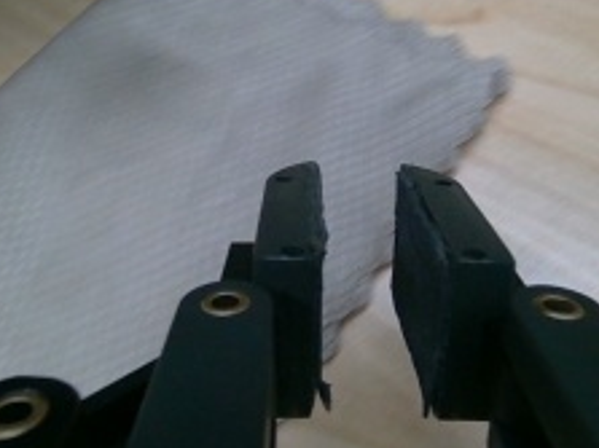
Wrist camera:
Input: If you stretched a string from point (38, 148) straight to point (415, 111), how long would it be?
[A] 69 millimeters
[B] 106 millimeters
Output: B
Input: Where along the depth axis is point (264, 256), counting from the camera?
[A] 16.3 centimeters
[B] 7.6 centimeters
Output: B
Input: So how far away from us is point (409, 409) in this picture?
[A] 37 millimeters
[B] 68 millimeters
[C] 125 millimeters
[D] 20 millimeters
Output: C
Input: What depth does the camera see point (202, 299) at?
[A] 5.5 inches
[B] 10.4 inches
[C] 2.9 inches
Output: C
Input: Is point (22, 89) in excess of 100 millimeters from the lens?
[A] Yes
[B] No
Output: A
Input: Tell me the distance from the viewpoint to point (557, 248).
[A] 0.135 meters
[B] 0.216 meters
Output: A
